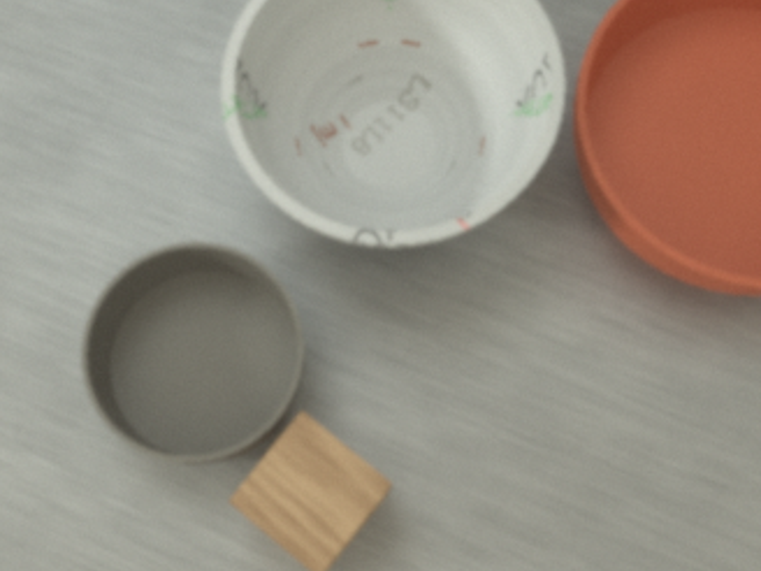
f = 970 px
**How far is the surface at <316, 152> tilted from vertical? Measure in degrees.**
43 degrees

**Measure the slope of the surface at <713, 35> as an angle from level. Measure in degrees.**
0 degrees

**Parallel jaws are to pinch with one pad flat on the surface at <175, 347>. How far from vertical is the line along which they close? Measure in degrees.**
0 degrees

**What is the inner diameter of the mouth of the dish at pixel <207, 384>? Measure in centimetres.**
8 cm

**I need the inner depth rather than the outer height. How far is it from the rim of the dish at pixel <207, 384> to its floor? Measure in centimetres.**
3 cm

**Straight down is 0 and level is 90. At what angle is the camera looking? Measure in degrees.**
15 degrees

